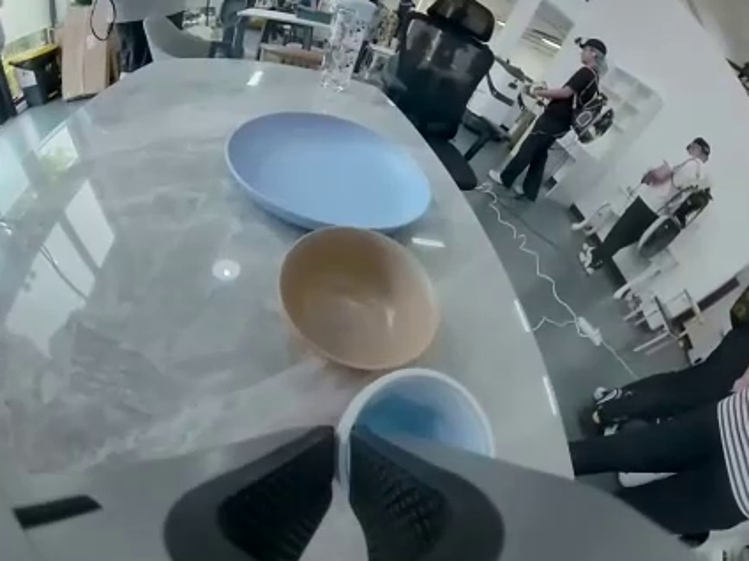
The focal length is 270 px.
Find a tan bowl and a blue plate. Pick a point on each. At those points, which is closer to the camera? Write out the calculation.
Tan bowl: pixel (361, 295), depth ≈ 23.4 cm
Blue plate: pixel (327, 168), depth ≈ 34.1 cm
Comparison: 23.4 < 34.1
Closer: tan bowl
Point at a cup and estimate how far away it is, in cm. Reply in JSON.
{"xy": [424, 413], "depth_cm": 12.9}
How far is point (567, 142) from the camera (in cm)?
244.3
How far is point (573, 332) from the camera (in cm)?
152.5
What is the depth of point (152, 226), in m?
0.226
